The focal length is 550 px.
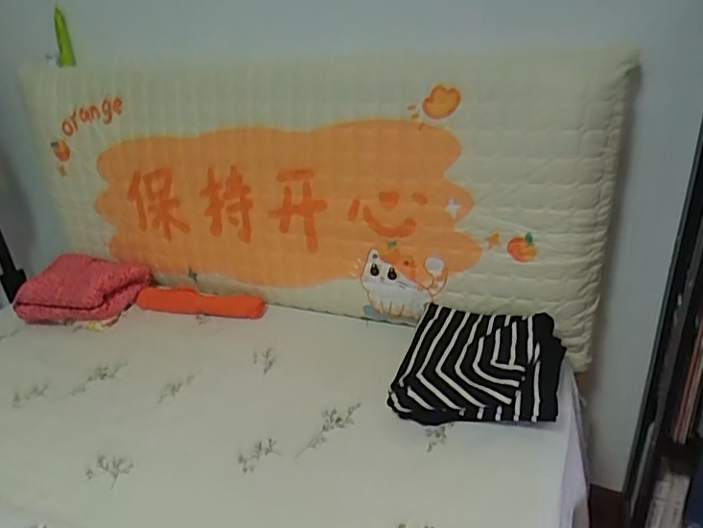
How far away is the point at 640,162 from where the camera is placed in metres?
1.108

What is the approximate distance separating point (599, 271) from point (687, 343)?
0.204m

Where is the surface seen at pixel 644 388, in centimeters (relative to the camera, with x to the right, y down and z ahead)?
(69.4, 29.5, 130.5)

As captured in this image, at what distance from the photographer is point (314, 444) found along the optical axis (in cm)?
100.8

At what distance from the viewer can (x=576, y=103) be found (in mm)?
925

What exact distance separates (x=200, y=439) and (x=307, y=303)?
0.440 m

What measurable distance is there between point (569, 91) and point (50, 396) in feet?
3.942

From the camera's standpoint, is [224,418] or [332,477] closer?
[332,477]

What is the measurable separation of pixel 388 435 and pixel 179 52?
0.962 m

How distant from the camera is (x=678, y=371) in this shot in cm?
100.4

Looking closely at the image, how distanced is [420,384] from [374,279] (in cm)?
33.0

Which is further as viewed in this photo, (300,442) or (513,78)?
(300,442)

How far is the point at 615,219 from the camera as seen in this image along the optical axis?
1.097 m

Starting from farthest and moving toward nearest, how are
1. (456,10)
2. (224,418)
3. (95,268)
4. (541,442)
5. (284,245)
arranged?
1. (95,268)
2. (284,245)
3. (224,418)
4. (541,442)
5. (456,10)

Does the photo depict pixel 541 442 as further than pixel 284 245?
No

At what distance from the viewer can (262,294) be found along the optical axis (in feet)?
4.586

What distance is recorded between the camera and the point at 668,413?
1046 mm

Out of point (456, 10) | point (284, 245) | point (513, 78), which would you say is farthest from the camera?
point (284, 245)

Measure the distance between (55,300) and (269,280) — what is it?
0.554 meters

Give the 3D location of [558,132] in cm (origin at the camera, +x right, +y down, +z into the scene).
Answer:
(35.5, -22.4, 94.3)

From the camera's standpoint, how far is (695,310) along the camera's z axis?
937 mm

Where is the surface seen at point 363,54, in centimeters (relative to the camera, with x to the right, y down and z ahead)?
(2.3, -38.9, 102.3)

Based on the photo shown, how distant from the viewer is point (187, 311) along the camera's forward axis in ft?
4.722
